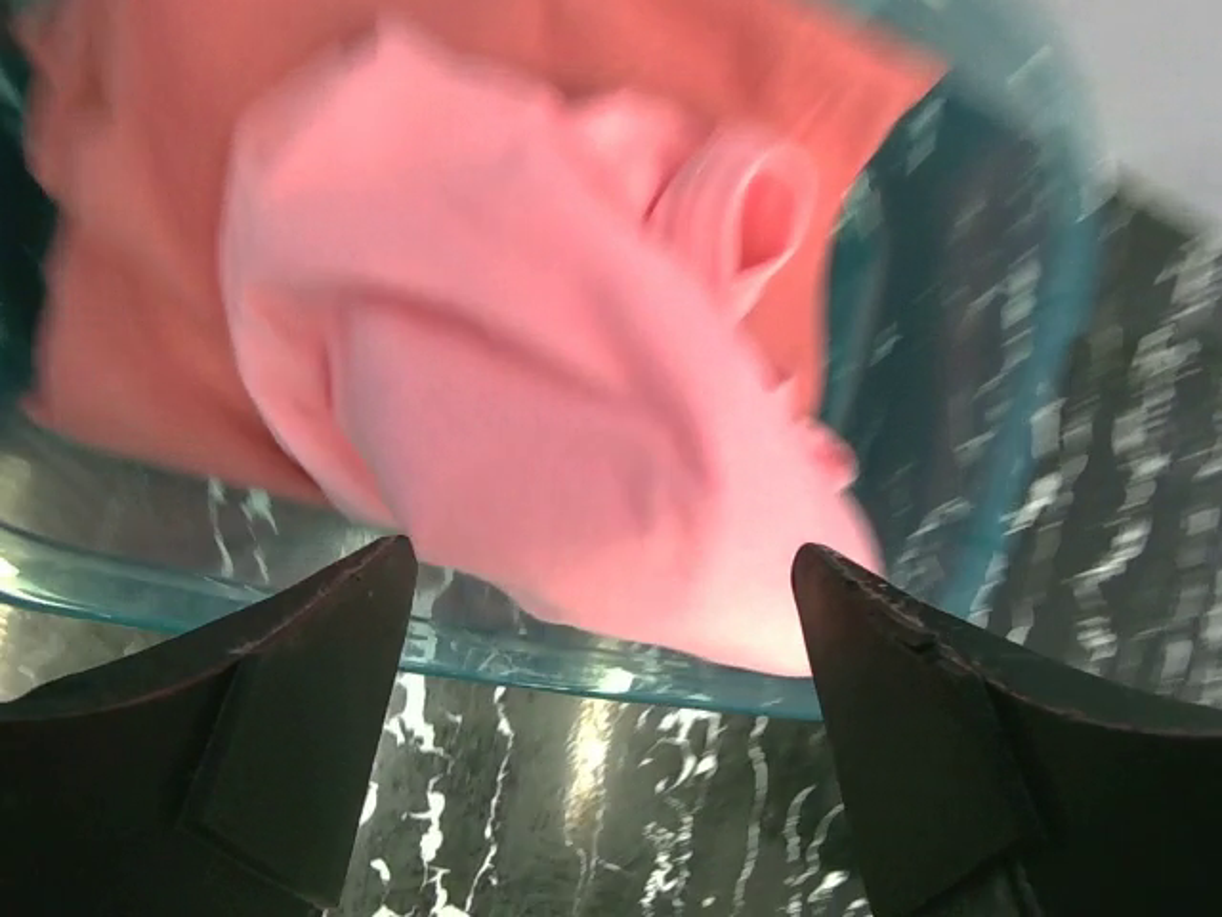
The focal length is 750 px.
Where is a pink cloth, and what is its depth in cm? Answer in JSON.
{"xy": [489, 285], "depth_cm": 17.6}
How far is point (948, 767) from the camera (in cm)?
8.5
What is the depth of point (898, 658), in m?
0.100
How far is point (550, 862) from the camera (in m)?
0.310
